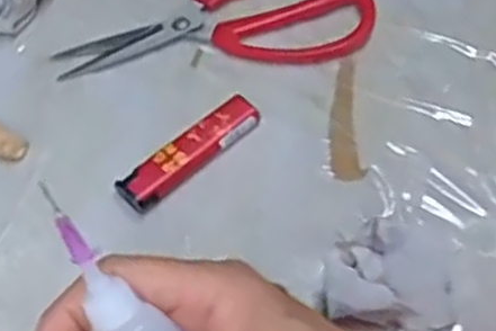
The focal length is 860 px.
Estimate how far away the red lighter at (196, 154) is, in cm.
40.8
